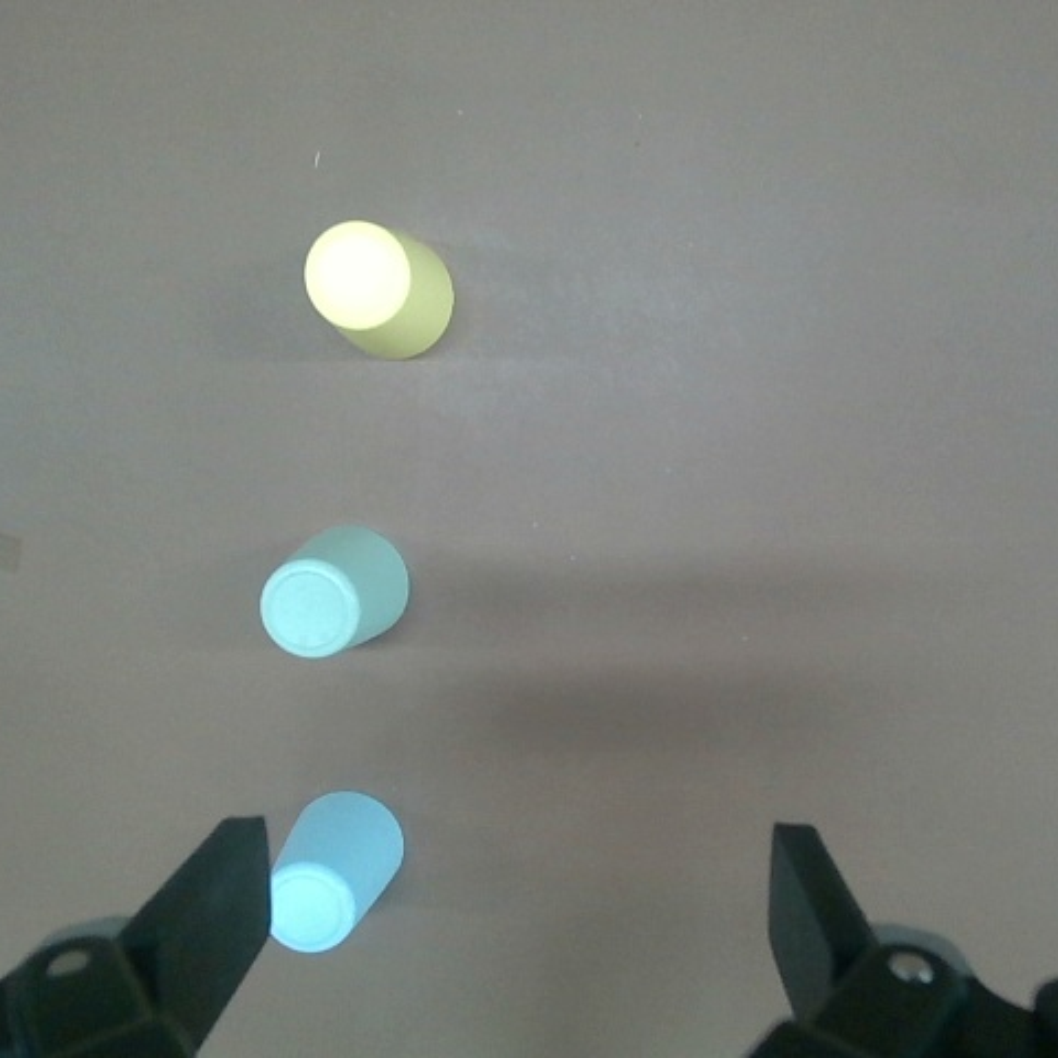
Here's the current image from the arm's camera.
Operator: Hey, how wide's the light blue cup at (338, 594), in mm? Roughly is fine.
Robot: 64
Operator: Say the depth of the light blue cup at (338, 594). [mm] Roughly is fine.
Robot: 466
